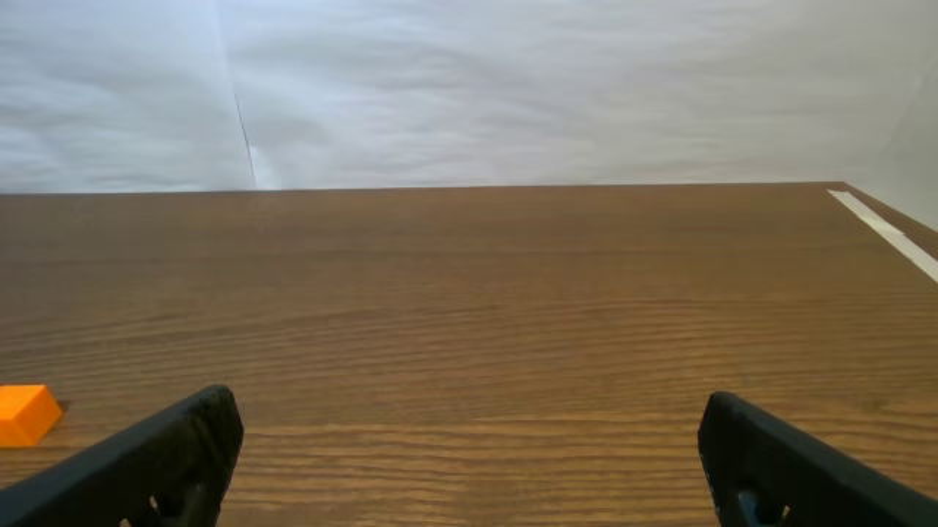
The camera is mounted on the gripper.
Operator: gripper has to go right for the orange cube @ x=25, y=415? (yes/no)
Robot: no
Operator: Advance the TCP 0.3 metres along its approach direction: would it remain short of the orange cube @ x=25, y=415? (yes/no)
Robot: no
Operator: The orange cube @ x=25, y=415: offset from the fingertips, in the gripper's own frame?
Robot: 0.271 metres left / 0.142 metres down / 0.135 metres forward
